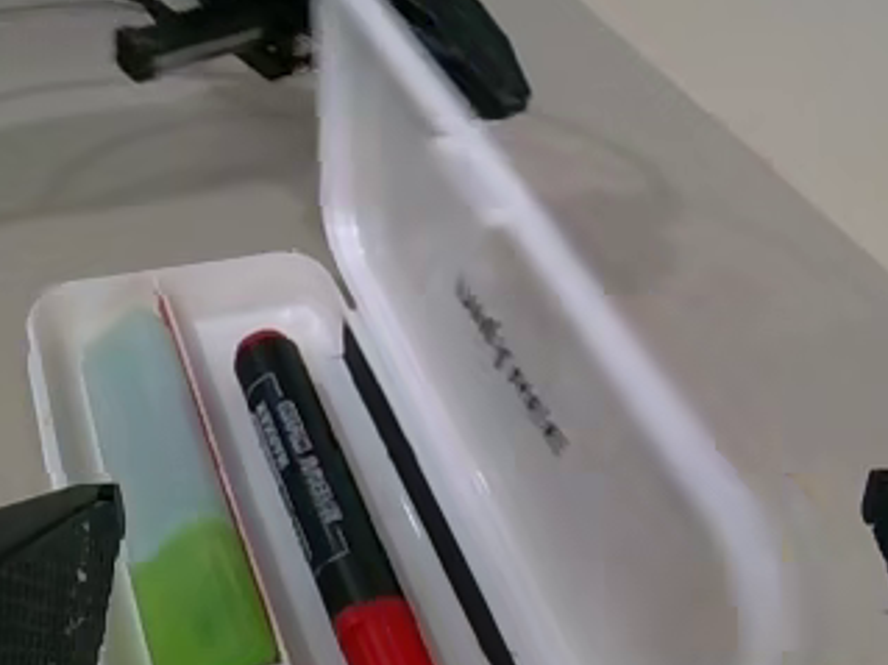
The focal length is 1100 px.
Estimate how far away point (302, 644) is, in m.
0.253
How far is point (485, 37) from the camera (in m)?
0.285
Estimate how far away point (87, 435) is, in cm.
28.7
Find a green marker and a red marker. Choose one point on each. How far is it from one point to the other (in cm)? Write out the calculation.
Green marker: at (207, 624), depth ≈ 22.9 cm
Red marker: at (366, 607), depth ≈ 23.9 cm
Offset across the image ≈ 3.3 cm
Depth offset = 23.9 - 22.9 = 1.0 cm
Distance = √(offset across the image² + depth offset²) = √(3.3² + 1.0²) = 3.4 cm
